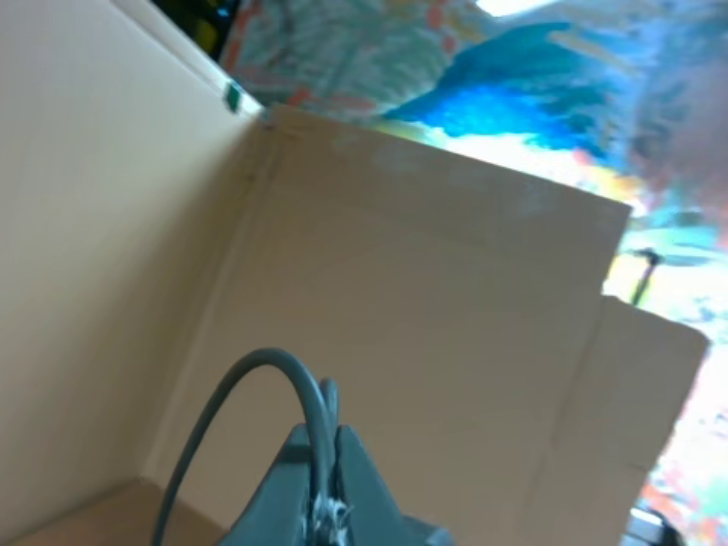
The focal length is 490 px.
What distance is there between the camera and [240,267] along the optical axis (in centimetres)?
93.9

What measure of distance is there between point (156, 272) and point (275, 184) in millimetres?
280

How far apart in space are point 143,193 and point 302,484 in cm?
72.0

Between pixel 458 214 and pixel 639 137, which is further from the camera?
pixel 639 137

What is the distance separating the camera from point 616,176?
214.5cm

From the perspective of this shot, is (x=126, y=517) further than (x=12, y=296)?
Yes

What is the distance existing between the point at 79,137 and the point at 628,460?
2.849 ft

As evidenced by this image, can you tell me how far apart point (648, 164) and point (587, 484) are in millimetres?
1766

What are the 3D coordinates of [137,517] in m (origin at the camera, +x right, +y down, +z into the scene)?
(-0.401, 0.433, 0.834)

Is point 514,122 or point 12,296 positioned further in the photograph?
point 514,122

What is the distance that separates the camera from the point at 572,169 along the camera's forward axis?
2.200 m

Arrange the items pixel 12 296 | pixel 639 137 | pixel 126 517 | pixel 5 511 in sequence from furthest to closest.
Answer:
1. pixel 639 137
2. pixel 126 517
3. pixel 5 511
4. pixel 12 296

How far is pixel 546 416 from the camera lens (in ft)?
2.546

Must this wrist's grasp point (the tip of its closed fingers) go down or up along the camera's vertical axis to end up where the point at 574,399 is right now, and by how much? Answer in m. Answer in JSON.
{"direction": "down", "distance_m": 0.159}

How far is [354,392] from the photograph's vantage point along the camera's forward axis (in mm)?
860

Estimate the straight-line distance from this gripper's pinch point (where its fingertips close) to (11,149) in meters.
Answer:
0.568

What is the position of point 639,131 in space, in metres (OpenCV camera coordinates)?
(1.139, -0.590, 2.116)

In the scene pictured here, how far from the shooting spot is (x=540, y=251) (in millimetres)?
796

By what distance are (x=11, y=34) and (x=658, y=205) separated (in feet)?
7.409

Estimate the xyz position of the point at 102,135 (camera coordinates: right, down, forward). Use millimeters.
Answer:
(-331, -174, 598)

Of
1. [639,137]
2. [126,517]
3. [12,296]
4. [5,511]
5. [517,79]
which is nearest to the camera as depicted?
[12,296]

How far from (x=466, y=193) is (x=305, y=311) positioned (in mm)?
349

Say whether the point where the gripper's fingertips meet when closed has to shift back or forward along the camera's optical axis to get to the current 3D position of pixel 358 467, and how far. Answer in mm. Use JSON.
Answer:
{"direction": "back", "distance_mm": 21}

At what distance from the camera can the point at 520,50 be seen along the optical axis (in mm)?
2270

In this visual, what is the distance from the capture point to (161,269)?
79.4cm

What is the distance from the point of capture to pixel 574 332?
30.50 inches

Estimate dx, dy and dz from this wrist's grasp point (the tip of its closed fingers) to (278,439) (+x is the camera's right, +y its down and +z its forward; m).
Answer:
(-0.150, 0.271, 0.797)
